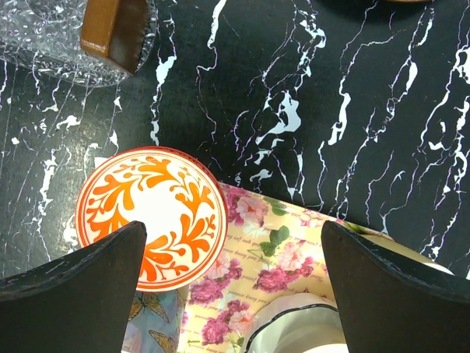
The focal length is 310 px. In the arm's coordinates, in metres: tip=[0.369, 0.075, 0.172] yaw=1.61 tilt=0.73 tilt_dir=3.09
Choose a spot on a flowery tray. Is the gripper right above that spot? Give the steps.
Flowery tray: pixel (274, 257)
Going straight down, the gripper lands at: (227, 199)
Gap right in the picture: about 0.050 m
Gap up in the picture: about -0.075 m
Picture right, in the arm's axes = (cos(yaw), sin(yaw)) = (cos(1.61), sin(1.61)) = (-0.039, 0.999)
Picture up, in the arm's axes = (-sin(yaw), cos(yaw)) = (-0.999, -0.039)
Move = gap right * picture right + gap up * picture up = 0.050 * (-0.039, 0.999) + (-0.075) * (-0.999, -0.039) = (0.073, 0.053) m
Goal = tip + move = (0.369, 0.075) + (0.073, 0.053) = (0.442, 0.128) m
Length of the move = sqrt(0.073^2 + 0.053^2) = 0.090 m
Lined up (within 0.02 m)? 0.090 >= 0.02, so no
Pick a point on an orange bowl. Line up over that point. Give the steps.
Orange bowl: pixel (153, 214)
Going straight down, the gripper lands at: (227, 199)
Gap right in the picture: about -0.066 m
Gap up in the picture: about -0.019 m
Picture right, in the arm's axes = (cos(yaw), sin(yaw)) = (cos(1.61), sin(1.61)) = (-0.039, 0.999)
Picture up, in the arm's axes = (-sin(yaw), cos(yaw)) = (-0.999, -0.039)
Move = gap right * picture right + gap up * picture up = -0.066 * (-0.039, 0.999) + (-0.019) * (-0.999, -0.039) = (0.022, -0.065) m
Goal = tip + move = (0.369, 0.075) + (0.022, -0.065) = (0.391, 0.010) m
Length of the move = sqrt(0.022^2 + (-0.065)^2) = 0.069 m
Lined up before moving (within 0.02 m)? 0.069 >= 0.02, so no
